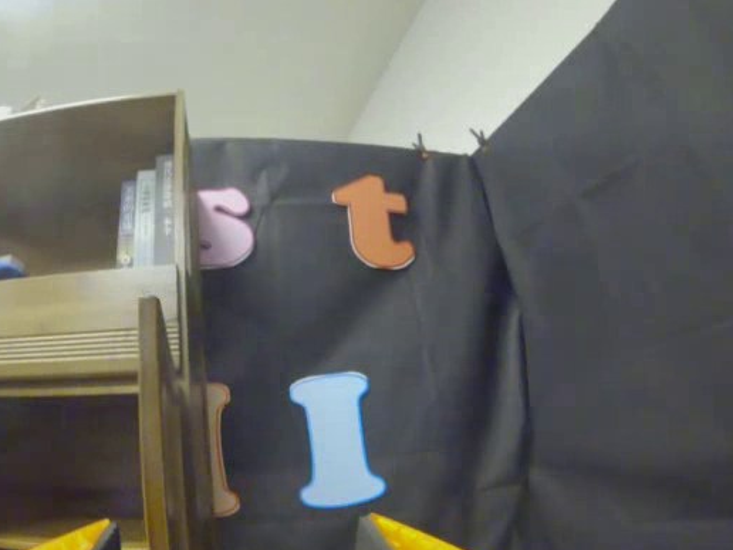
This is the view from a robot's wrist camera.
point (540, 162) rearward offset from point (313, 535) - 383 millimeters.
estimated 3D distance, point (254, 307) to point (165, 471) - 741 millimeters.
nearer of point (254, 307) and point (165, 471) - Point (165, 471).
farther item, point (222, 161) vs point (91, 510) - Point (222, 161).
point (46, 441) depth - 605 millimeters.
